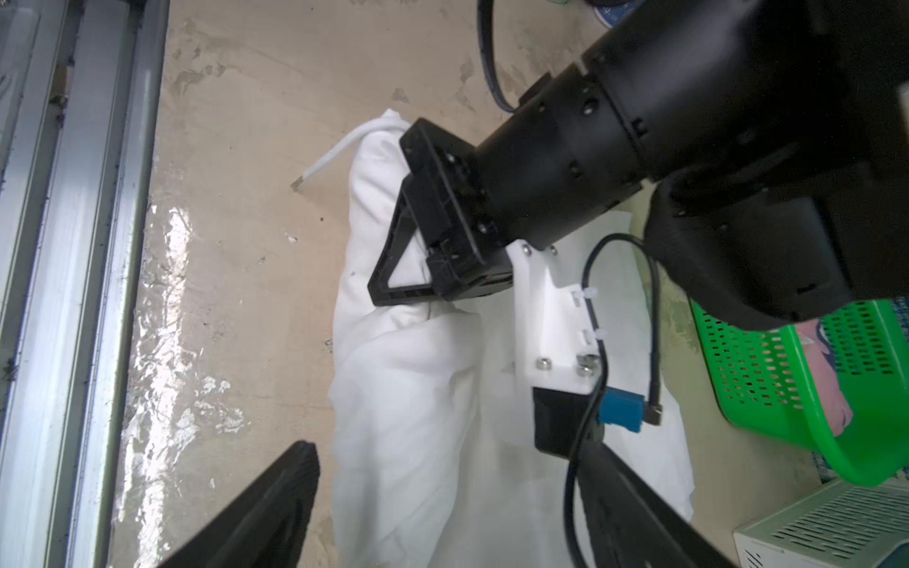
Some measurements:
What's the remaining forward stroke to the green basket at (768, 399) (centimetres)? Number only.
17.4
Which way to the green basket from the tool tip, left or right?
right
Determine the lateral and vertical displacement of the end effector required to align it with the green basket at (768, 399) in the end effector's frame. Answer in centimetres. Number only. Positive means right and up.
(31.4, -15.0)
